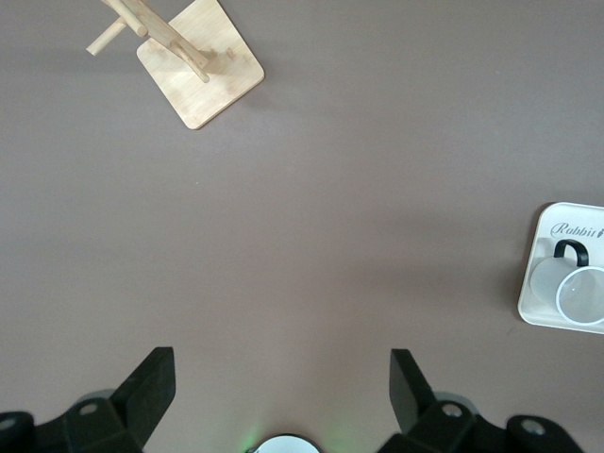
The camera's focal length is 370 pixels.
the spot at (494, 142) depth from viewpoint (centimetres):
60.6
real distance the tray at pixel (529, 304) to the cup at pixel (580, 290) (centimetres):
8.5
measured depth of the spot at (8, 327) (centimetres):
71.6
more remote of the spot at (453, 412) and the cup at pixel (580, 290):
cup at pixel (580, 290)
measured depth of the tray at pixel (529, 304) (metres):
0.645
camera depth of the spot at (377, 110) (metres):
0.607
